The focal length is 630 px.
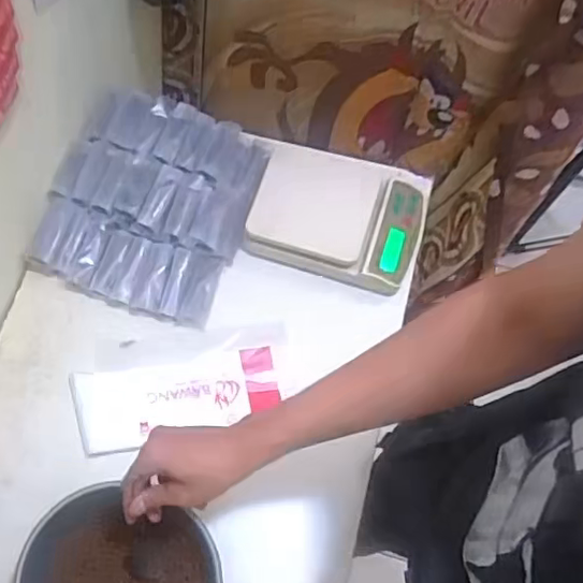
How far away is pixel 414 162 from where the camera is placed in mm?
1277

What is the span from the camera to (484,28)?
104.9 cm

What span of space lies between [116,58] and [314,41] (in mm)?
351

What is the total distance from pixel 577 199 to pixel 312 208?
1053 millimetres

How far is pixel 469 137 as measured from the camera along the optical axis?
1.21 metres

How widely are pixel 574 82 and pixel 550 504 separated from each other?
2.638ft

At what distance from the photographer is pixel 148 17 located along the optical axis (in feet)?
3.67

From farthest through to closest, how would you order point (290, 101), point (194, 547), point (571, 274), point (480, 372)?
point (290, 101), point (194, 547), point (480, 372), point (571, 274)

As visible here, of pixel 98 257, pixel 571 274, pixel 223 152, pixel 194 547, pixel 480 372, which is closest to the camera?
pixel 571 274

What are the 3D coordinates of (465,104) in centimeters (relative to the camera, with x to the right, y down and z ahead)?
(26.8, -29.3, 115.1)

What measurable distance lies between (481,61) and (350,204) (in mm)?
366

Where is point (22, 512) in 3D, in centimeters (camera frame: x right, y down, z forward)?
(-31.0, 25.3, 66.0)

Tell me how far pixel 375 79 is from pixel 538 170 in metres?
0.31

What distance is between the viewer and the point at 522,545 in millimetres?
410

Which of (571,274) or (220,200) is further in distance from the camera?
(220,200)

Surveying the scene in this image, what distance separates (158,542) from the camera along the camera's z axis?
0.64 metres

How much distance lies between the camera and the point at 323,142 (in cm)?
135.9

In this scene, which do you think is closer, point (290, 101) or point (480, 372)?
point (480, 372)

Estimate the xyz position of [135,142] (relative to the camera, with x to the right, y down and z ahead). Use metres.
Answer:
(-0.219, -0.202, 0.882)

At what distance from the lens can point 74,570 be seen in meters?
0.60

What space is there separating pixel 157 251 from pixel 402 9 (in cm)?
58.2

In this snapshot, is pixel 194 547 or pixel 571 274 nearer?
pixel 571 274

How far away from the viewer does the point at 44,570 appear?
0.59 m
